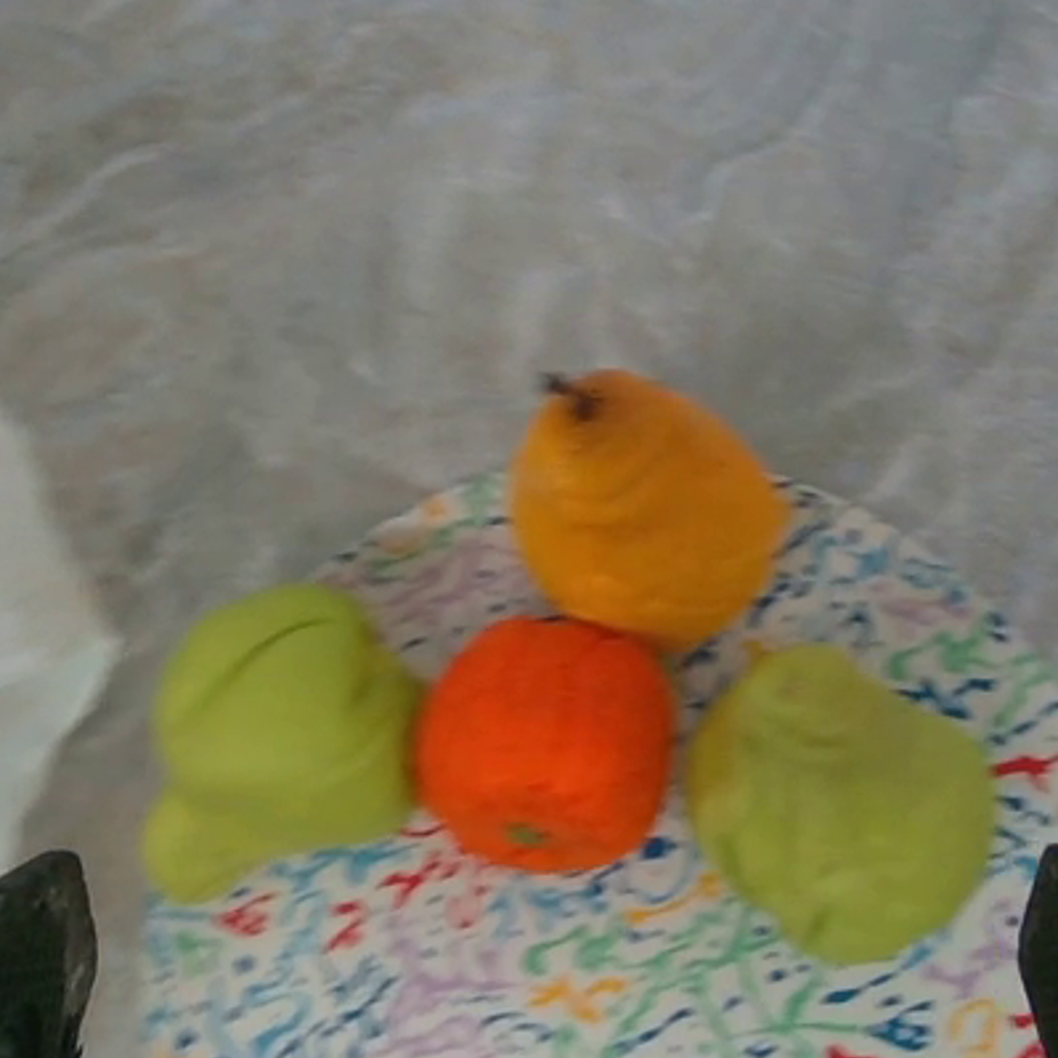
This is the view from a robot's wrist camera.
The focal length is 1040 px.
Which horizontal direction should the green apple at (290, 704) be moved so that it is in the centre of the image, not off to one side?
Right
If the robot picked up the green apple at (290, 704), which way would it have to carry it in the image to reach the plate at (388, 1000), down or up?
Down
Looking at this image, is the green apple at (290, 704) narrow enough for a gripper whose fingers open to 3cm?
No
